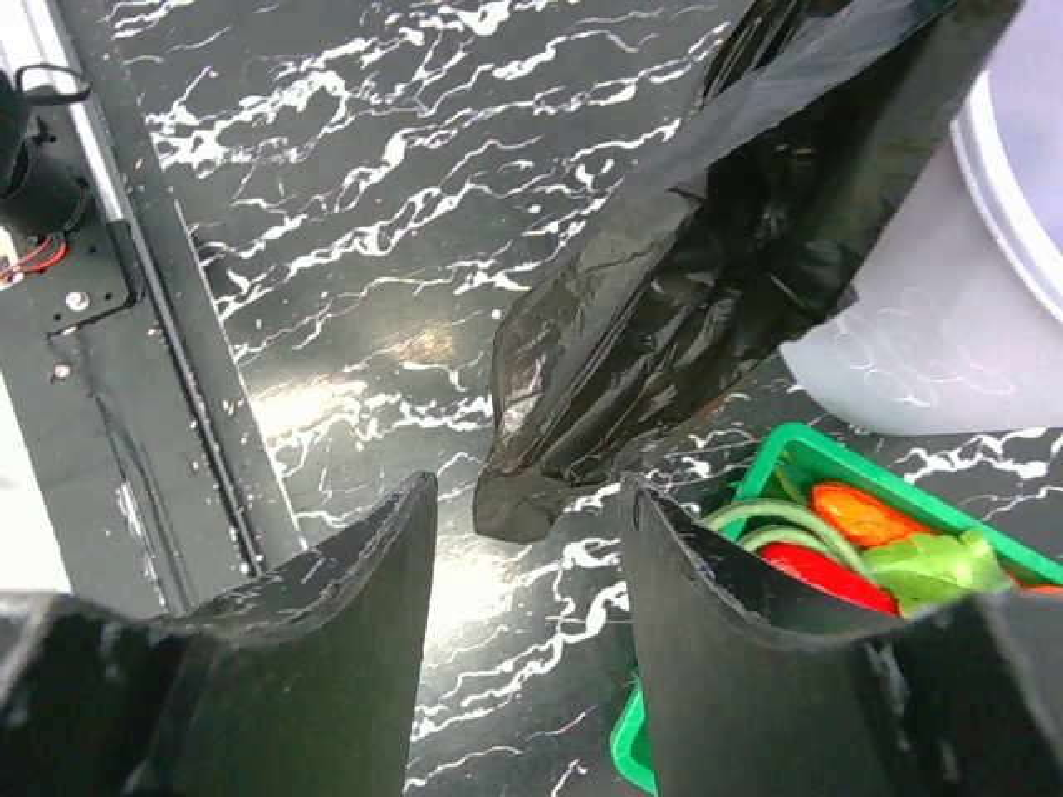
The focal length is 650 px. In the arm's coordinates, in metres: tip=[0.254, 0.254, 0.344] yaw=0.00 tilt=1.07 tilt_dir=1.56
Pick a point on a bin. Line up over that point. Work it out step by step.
Bin: at (949, 332)
Going straight down, the gripper lands at: (528, 524)
Error right in the image ≈ 0.194 m
Error up in the image ≈ 0.081 m
Image right, in the arm's axes = (cos(yaw), sin(yaw)) = (cos(0.00), sin(0.00)) = (1.000, 0.000)
Image up, in the arm's axes = (-sin(yaw), cos(yaw)) = (0.000, 1.000)
Move = error right × image right + error up × image up = 0.194 × (1.000, 0.000) + 0.081 × (0.000, 1.000) = (0.194, 0.081) m
Goal = tip + move = (0.254, 0.254) + (0.194, 0.081) = (0.448, 0.335) m
Length of the move = √(0.194² + 0.081²) = 0.210 m
Lined up before the move (within 0.02 m)? 0.210 ≥ 0.02, so no
